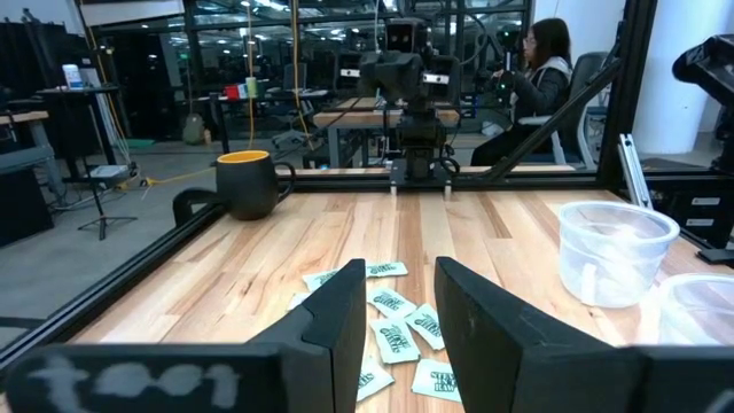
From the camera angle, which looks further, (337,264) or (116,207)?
(116,207)

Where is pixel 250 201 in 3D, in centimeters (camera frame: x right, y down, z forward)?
(-20.0, -1.5, 62.3)

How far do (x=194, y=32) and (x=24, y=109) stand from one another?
1.788 m

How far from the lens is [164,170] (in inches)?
152.22

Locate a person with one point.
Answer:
[545, 69]

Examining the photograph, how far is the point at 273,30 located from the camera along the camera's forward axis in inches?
156.58

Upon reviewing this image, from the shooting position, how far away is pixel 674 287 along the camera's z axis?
266 millimetres

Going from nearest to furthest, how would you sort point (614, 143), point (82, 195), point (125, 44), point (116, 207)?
point (614, 143) < point (116, 207) < point (82, 195) < point (125, 44)

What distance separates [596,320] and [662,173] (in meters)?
0.517

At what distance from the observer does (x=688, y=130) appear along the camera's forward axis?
334.7 centimetres

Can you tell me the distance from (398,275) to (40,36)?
14.102 feet

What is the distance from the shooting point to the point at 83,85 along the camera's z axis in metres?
3.261

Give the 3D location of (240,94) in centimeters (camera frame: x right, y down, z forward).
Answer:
(-121.6, -108.4, 347.0)

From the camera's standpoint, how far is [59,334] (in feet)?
1.186

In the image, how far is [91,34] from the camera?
381.0 cm

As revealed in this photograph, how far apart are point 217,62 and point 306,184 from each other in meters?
4.012

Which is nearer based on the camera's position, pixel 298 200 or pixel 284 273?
pixel 284 273

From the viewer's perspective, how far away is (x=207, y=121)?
174.40 inches
